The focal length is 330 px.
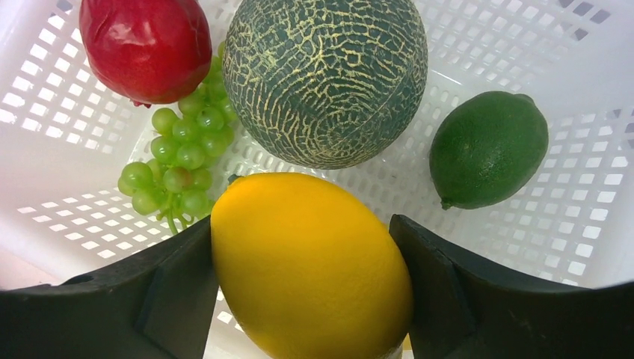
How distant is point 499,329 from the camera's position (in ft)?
0.209

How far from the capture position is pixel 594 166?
18.3 centimetres

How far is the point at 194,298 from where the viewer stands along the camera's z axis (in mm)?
106

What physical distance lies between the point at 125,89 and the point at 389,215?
7.85 inches

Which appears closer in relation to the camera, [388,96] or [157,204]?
[388,96]

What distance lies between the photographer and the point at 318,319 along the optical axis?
0.096m

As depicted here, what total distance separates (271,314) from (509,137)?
0.173 metres

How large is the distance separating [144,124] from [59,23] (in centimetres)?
8.9

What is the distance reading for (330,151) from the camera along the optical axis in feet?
0.567

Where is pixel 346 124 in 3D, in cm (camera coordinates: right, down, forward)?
(1.6, -2.7, 16.0)

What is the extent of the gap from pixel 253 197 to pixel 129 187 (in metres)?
0.147

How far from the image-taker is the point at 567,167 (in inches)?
7.84

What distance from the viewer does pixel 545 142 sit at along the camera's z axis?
202 mm

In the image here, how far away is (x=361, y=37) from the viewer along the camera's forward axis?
142 mm

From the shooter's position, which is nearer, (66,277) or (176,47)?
(66,277)

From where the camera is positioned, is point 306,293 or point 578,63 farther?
point 578,63

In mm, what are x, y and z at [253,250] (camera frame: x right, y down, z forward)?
(-20, 23, 103)
